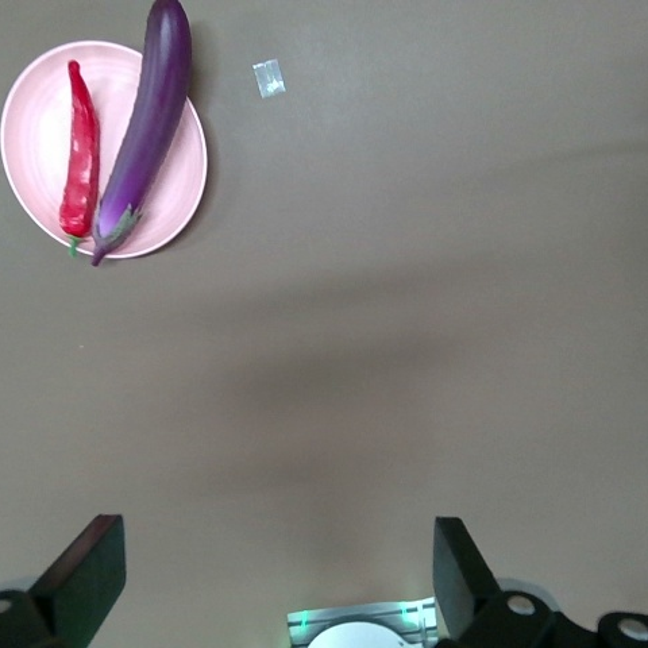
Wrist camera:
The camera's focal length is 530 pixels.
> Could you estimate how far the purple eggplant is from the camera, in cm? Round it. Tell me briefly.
About 45cm.
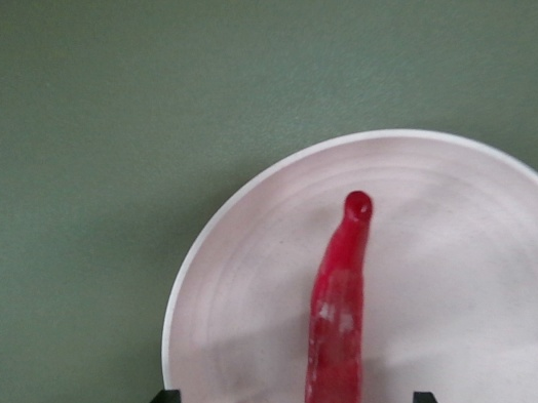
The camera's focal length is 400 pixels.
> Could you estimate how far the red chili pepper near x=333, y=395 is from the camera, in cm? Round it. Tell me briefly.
About 17cm.
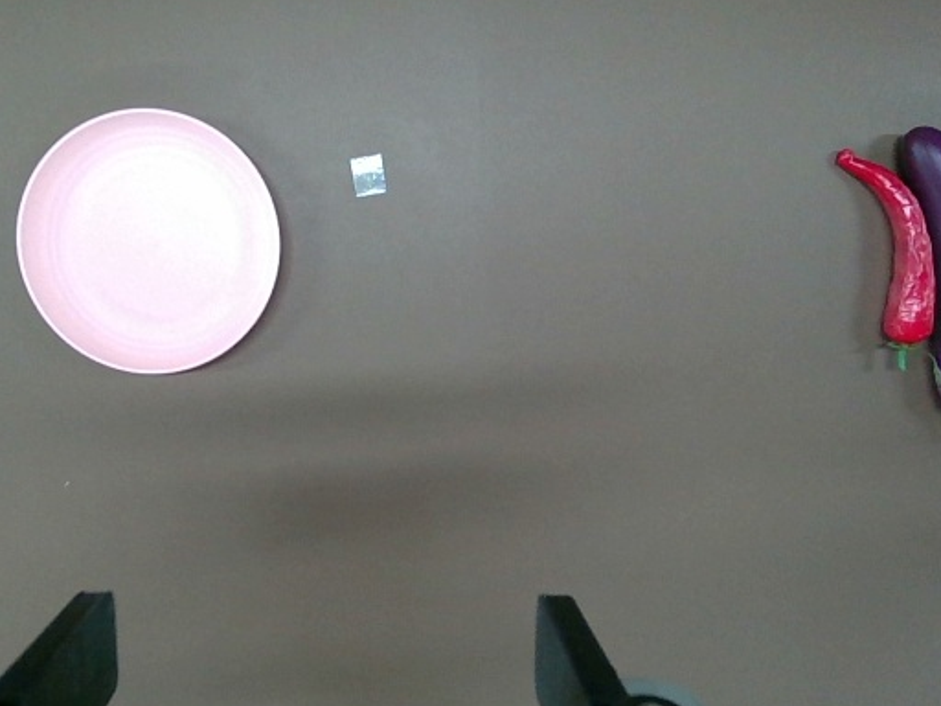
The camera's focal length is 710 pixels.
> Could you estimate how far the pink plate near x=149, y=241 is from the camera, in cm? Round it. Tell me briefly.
About 55cm.
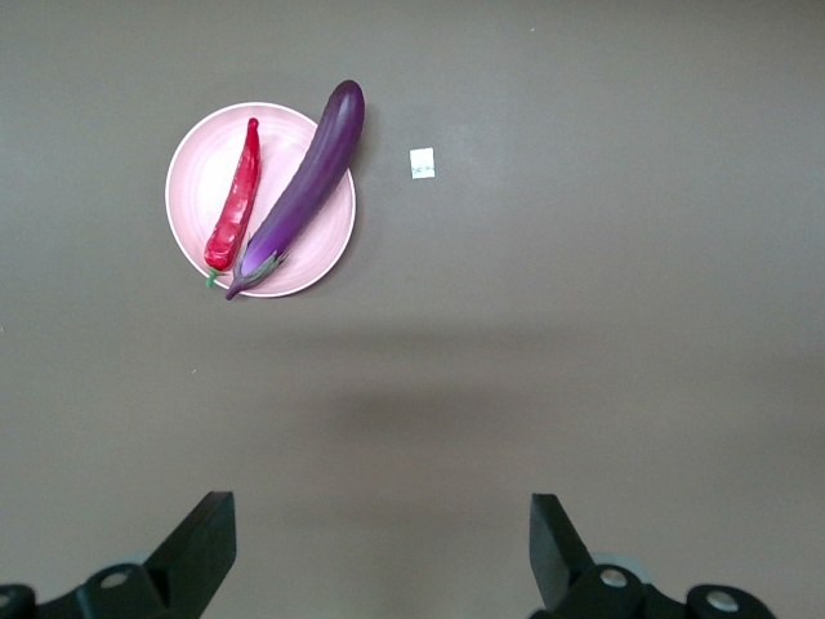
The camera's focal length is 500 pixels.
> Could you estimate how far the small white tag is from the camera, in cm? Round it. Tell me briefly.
About 53cm.
